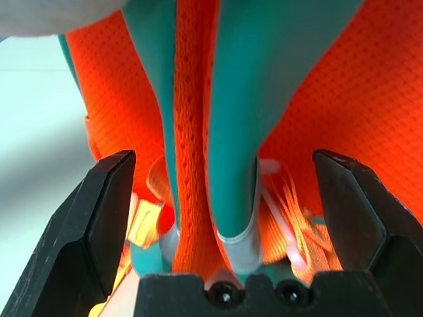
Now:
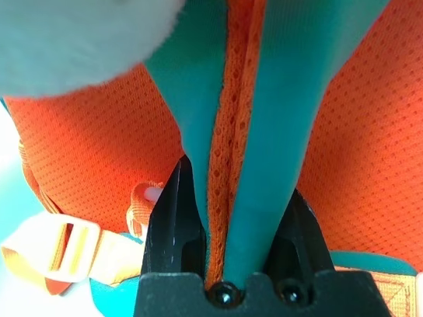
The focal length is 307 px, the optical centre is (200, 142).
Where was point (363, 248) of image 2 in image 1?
out of view
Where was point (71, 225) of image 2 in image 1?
out of view
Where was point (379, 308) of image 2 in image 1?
on the gripper
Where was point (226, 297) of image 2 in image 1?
on the gripper
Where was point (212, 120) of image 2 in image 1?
moved
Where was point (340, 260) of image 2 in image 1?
out of view
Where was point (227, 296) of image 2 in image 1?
on the gripper
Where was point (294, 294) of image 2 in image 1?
on the gripper
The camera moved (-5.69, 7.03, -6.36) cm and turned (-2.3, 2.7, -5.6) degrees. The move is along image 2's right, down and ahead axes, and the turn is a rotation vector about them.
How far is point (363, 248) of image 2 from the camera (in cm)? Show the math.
In image 1: out of view, so can't triangulate
Depth by eye ~ 12.4 cm
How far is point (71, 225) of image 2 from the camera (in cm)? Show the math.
In image 1: out of view, so can't triangulate
Depth by eye ~ 15.9 cm
